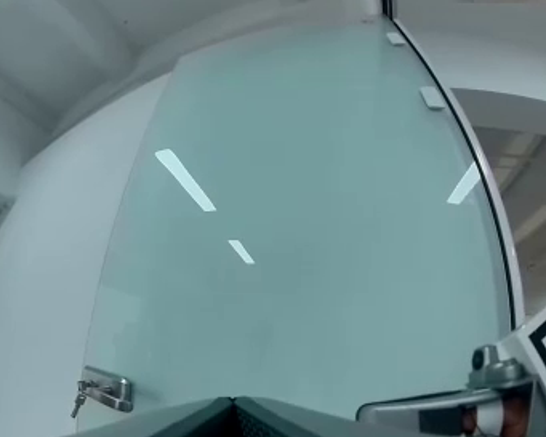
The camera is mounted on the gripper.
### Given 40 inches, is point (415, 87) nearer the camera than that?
Yes.

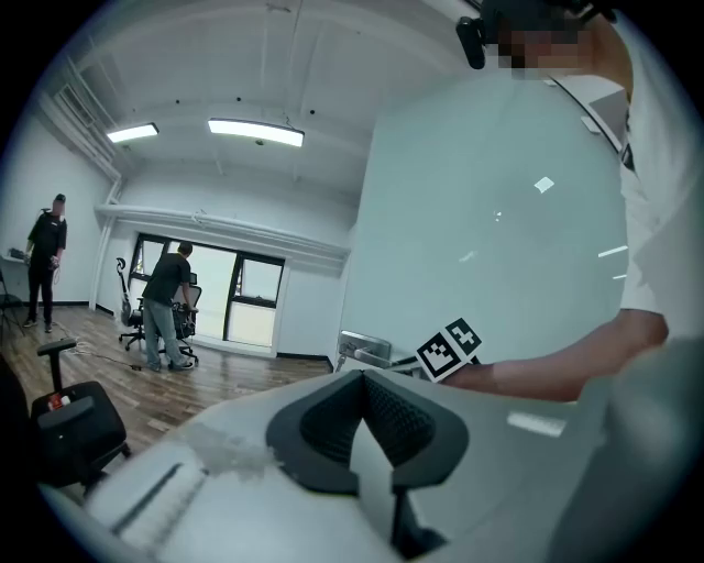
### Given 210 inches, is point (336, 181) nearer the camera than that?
Yes.

